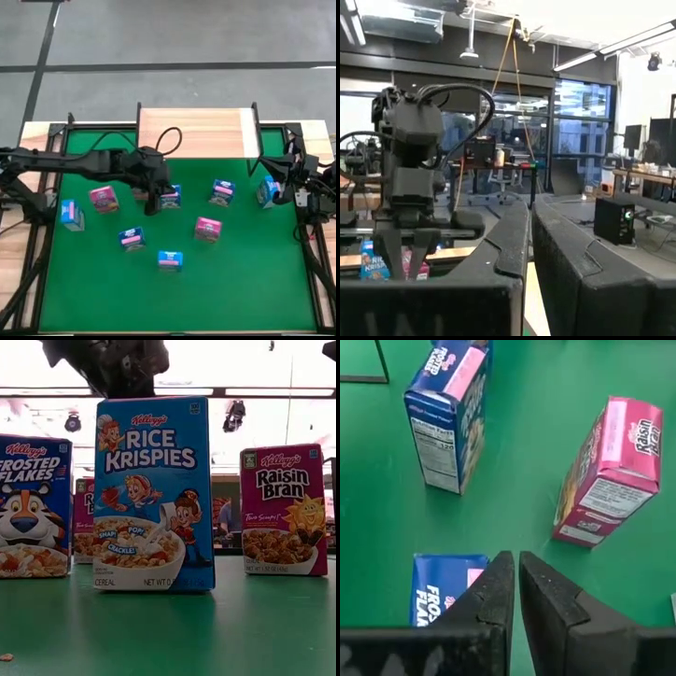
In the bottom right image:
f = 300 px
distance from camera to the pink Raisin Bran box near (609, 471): 0.193 m
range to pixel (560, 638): 0.062 m
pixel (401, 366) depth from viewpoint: 0.380 m
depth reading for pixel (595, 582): 0.282 m
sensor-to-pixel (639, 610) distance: 0.275 m
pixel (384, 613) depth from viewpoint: 0.248 m
